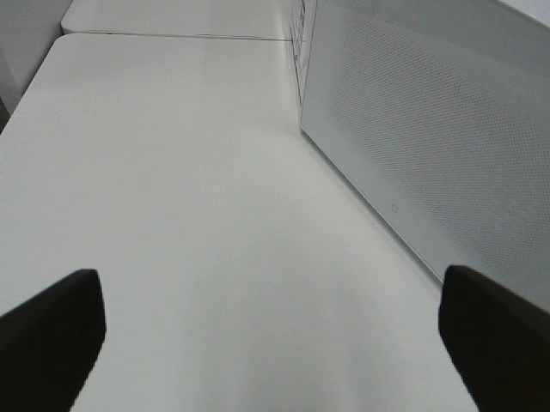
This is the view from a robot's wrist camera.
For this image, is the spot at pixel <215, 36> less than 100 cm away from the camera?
yes
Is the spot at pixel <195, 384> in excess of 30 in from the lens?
no
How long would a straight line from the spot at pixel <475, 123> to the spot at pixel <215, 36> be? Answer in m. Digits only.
0.512
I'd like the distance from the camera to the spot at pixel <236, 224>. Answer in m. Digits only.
0.441
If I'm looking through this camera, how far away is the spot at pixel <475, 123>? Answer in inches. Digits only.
11.8
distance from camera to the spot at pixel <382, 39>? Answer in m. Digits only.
0.362
